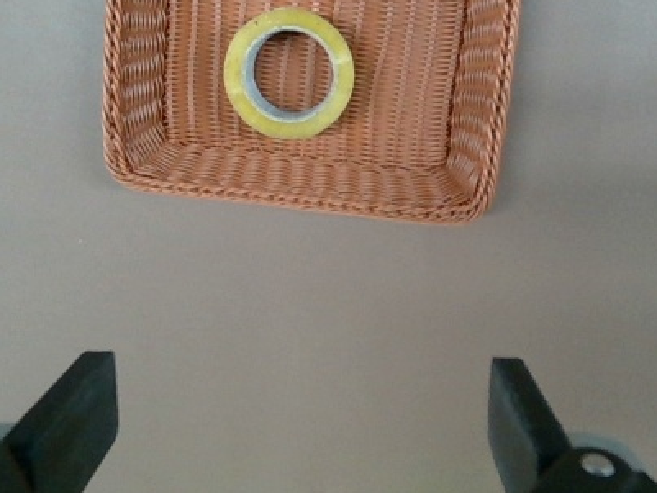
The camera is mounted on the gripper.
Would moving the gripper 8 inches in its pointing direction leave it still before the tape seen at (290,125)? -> Yes
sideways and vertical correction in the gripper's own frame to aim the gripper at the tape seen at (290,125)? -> The gripper should go 0.037 metres to the left and 0.051 metres up.
